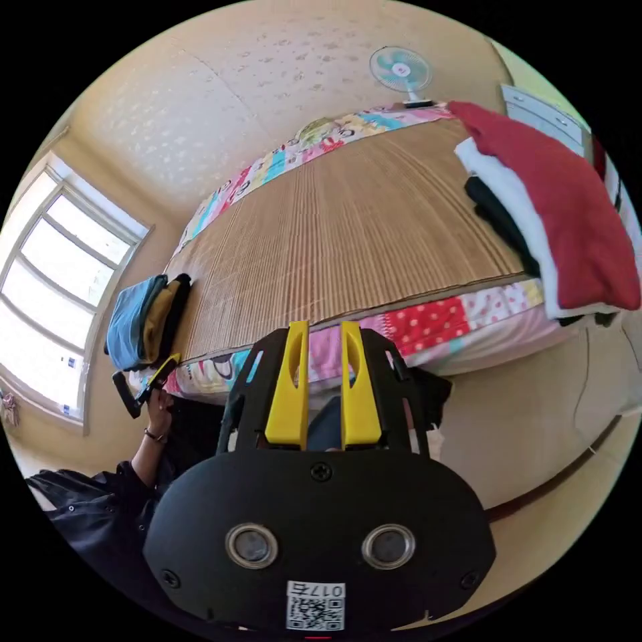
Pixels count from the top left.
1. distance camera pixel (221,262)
Depth: 62 centimetres.
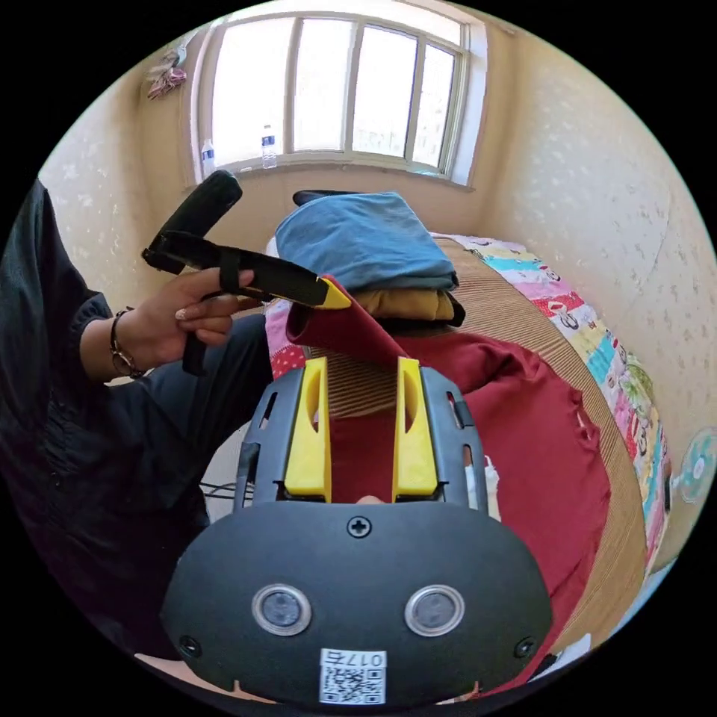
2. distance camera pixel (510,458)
Depth: 33 centimetres.
